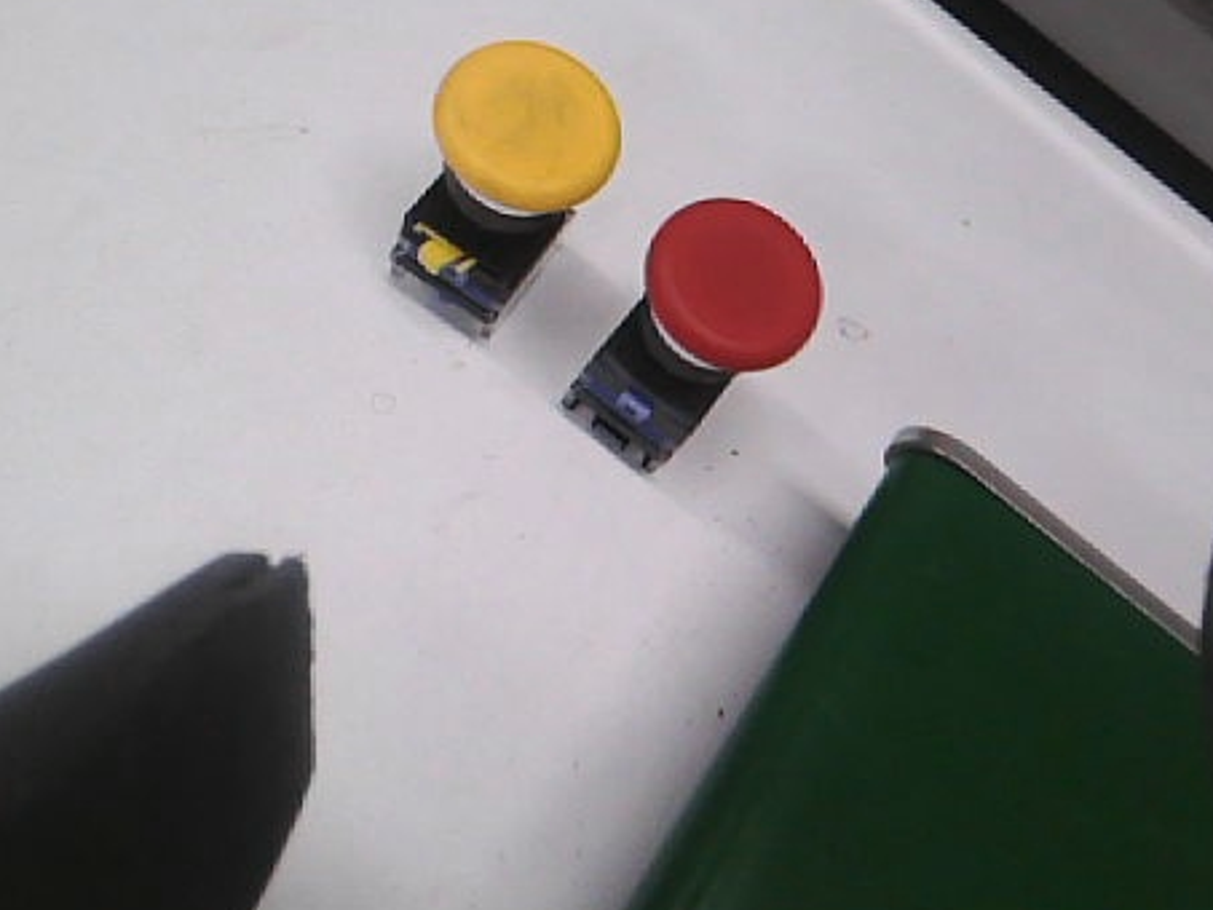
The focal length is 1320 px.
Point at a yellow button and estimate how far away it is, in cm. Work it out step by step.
Location: (526, 119)
Endpoints: (435, 125), (619, 125)
Size in pixels = 619 - 435 = 184 px
Real size: about 3.8 cm
Distance = focal length * real size / size in pixels = 1320 * 3.8 / 184 = 27.3 cm
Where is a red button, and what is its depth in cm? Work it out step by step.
Location: (735, 274)
Endpoints: (646, 285), (820, 285)
Size in pixels = 820 - 646 = 174 px
Real size: about 3.7 cm
Distance = focal length * real size / size in pixels = 1320 * 3.7 / 174 = 28.1 cm
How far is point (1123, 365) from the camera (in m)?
0.386
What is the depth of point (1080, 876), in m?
0.254
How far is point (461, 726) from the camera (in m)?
0.286
